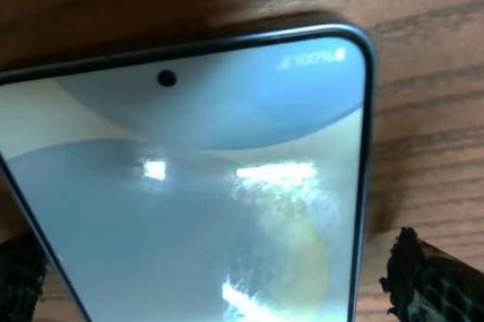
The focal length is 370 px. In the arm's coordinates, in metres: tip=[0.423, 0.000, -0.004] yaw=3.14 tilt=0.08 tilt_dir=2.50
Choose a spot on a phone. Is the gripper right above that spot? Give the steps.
Phone: pixel (180, 151)
Where the gripper would land: (218, 253)
Error right in the picture ≈ -0.008 m
Error up in the picture ≈ 0.036 m
Picture right, in the arm's axes = (cos(yaw), sin(yaw)) = (cos(3.14), sin(3.14)) = (-1.000, 0.002)
Picture up, in the arm's axes = (-sin(yaw), cos(yaw)) = (-0.002, -1.000)
Move = error right × picture right + error up × picture up = -0.008 × (-1.000, 0.002) + 0.036 × (-0.002, -1.000) = (0.008, -0.036) m
Target = tip + move = (0.423, 0.000) + (0.008, -0.036) = (0.431, -0.036) m
Distance to move = √(0.008² + (-0.036)²) = 0.037 m
Lined up (within 0.02 m)? 0.037 ≥ 0.02, so no
